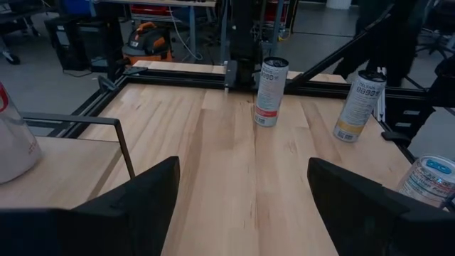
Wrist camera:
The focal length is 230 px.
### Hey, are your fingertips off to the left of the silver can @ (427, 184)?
yes

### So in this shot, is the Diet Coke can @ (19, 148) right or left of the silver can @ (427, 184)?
left

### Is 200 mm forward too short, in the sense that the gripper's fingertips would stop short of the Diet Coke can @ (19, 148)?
no

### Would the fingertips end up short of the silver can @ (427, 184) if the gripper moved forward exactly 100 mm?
yes

